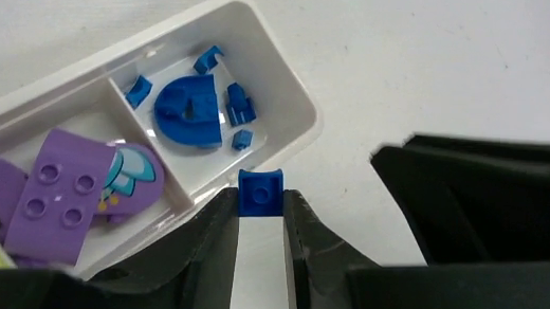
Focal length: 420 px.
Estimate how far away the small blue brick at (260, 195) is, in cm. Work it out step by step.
True size ≈ 1.6 cm
Opposite edges: (260, 173), (260, 216)
Size in pixels = 216 − 173 = 43 px
Distance = focal length × true size / size in pixels = 420 × 1.6 / 43 = 15.6 cm
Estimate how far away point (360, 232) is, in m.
0.32
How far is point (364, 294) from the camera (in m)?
0.04
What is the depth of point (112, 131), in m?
0.25
